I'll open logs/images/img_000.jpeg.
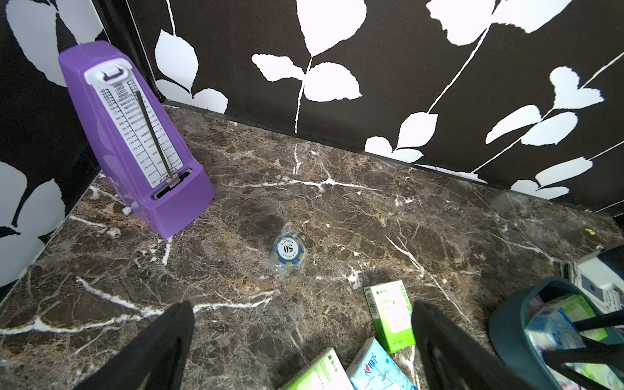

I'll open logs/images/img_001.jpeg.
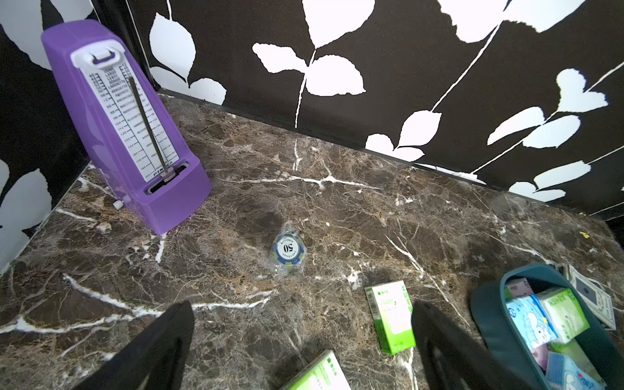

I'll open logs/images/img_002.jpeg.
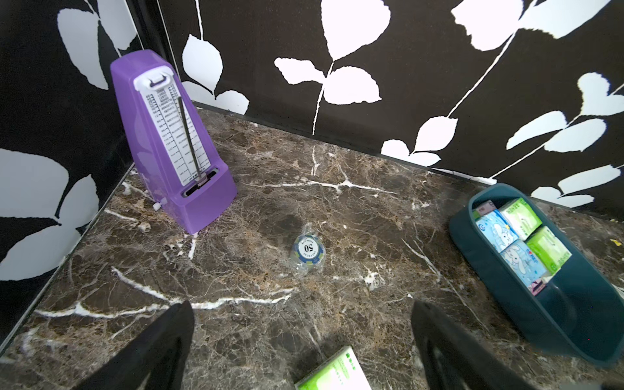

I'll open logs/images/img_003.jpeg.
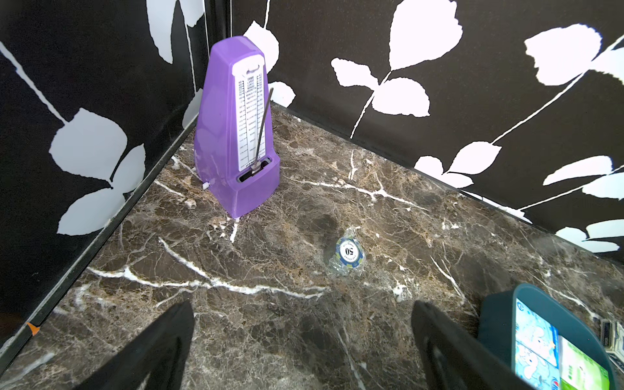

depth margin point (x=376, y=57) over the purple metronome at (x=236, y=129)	5 inches.
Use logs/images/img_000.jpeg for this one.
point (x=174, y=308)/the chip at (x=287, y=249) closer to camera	Point (x=174, y=308).
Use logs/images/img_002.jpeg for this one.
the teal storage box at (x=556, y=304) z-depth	15 inches.
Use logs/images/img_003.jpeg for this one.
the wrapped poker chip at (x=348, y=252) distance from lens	11 inches.
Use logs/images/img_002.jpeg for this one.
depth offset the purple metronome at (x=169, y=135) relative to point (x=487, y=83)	-5 inches.
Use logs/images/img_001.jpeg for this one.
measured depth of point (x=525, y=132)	16 inches.
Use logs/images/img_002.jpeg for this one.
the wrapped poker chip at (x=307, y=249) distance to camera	11 inches.
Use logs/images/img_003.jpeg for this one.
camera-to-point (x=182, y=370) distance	3 inches.
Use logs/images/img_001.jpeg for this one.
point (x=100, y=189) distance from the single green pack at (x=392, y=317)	16 inches.
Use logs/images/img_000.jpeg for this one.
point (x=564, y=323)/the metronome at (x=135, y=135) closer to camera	The metronome at (x=135, y=135).
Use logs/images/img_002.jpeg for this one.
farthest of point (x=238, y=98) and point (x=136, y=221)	Point (x=238, y=98).
